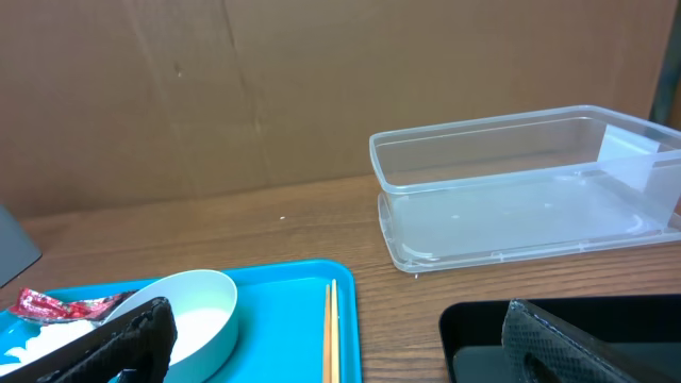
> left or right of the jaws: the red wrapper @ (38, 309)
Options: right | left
left
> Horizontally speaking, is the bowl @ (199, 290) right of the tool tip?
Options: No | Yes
No
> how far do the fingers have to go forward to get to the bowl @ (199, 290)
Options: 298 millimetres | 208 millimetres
208 millimetres
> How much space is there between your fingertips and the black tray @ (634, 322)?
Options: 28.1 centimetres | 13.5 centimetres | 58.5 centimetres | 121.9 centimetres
28.1 centimetres
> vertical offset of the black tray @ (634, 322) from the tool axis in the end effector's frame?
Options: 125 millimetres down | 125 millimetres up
125 millimetres down
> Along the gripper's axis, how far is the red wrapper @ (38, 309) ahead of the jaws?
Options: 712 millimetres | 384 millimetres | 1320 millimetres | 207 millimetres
207 millimetres
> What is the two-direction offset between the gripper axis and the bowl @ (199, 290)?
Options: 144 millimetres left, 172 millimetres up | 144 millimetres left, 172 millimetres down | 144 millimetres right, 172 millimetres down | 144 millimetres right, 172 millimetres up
144 millimetres left, 172 millimetres down
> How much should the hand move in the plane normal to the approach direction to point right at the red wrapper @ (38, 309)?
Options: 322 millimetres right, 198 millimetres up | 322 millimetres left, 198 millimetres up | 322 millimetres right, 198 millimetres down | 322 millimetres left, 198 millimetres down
322 millimetres left, 198 millimetres down
